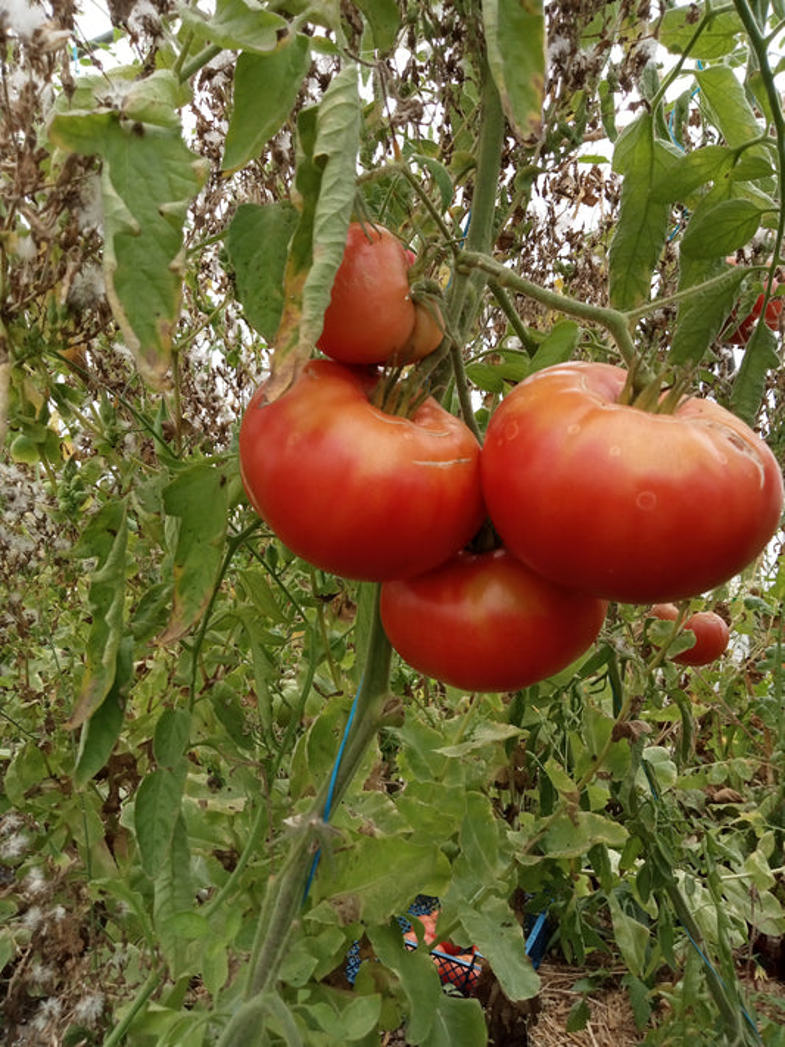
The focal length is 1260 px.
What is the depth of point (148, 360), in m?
0.43
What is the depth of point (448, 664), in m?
0.55
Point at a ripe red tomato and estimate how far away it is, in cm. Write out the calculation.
Location: (625, 486)
Opposite edges: (483, 448), (775, 527)
Apparent size = √((775 - 483)² + (527 - 448)²) = 302 px
Real size ≈ 11.3 cm
Distance from the camera = focal length · real size / apparent size = 1260 · 11.3 / 302 = 47.1 cm
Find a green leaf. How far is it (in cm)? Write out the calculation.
Location: (318, 221)
Opposite edges: (274, 398), (348, 65)
Apparent size = √((348 - 274)² + (398 - 65)²) = 341 px
Real size ≈ 11.5 cm
Distance from the camera = focal length · real size / apparent size = 1260 · 11.5 / 341 = 42.5 cm
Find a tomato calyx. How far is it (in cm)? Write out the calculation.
Location: (399, 392)
Opposite edges: (371, 395), (429, 389)
Apparent size = √((429 - 371)² + (395 - 389)²) = 58 px
Real size ≈ 2.4 cm
Distance from the camera = focal length · real size / apparent size = 1260 · 2.4 / 58 = 52.1 cm
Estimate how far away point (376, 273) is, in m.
0.49
